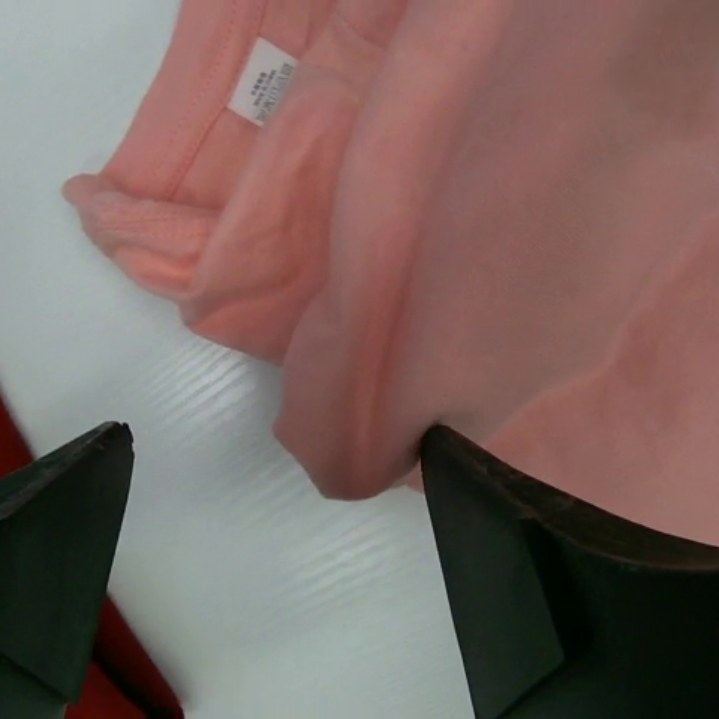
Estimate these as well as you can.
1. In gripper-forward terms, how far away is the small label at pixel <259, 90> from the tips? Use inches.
4.2 inches along the approach axis.
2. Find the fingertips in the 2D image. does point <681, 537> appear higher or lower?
Point <681, 537> is lower in the 2D image.
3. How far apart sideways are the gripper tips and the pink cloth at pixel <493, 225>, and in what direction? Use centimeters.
Just about 5.5 centimeters to the right.
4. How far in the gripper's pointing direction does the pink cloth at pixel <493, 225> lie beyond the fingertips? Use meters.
Approximately 0.039 meters.
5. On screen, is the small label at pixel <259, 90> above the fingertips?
Yes.
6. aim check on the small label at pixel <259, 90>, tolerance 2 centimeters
no
